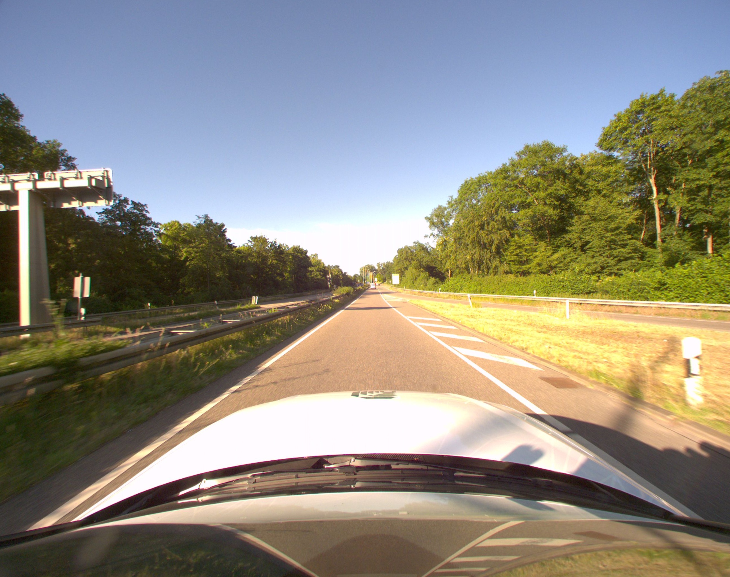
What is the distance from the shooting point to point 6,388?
290 cm

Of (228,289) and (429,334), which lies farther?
(228,289)

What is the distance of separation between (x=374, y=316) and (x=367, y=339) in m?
6.13

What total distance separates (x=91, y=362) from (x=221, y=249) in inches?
1852

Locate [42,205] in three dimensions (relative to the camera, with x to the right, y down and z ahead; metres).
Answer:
(-13.03, -3.19, 10.85)

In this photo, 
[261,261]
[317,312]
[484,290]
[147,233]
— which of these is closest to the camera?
[317,312]

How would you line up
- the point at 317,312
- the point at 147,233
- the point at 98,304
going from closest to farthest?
the point at 317,312, the point at 98,304, the point at 147,233

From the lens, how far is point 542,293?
79.6 feet

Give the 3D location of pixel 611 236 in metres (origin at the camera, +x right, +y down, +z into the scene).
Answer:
(27.28, -5.61, 30.94)

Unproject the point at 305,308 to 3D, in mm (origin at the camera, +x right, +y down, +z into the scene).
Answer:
(-3516, 1190, 14973)

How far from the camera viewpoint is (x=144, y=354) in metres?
4.56

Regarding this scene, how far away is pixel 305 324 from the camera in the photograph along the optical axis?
11.5 m

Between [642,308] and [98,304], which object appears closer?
[642,308]

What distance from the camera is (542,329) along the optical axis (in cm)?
1064

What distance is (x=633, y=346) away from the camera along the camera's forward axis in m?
8.32

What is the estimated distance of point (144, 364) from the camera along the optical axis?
4730 millimetres

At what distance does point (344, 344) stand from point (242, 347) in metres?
2.58

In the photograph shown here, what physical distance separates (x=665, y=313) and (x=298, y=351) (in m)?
20.4

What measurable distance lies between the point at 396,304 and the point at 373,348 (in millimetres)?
16436

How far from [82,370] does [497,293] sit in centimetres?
3134

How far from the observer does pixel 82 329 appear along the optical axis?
37.5 ft

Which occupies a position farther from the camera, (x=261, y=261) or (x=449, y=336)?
(x=261, y=261)

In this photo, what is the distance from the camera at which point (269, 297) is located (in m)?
45.7
